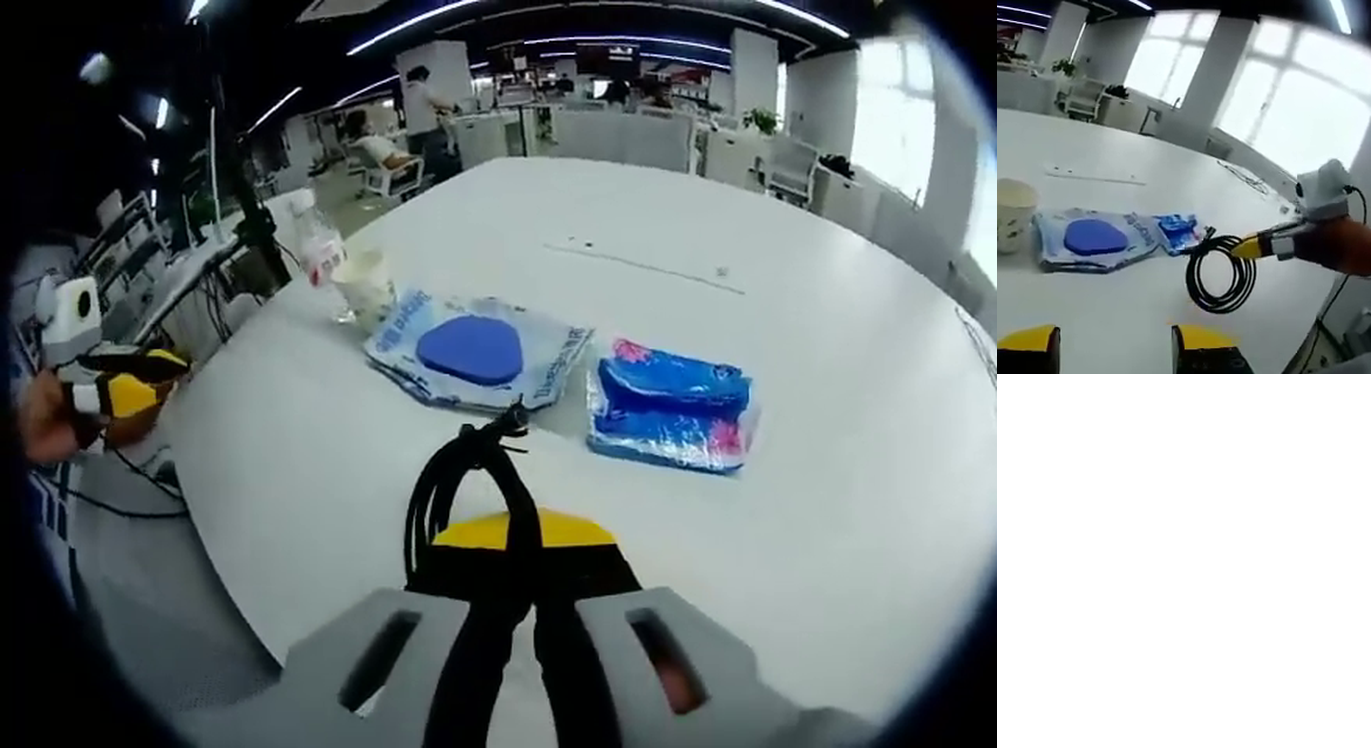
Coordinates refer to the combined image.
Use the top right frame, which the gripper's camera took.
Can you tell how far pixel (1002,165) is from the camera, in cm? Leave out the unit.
43
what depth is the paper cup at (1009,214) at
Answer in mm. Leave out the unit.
227
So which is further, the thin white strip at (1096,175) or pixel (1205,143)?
pixel (1205,143)
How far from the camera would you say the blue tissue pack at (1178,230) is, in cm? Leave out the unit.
49
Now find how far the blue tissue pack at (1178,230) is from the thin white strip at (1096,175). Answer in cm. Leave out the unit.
26
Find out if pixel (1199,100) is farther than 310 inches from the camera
no
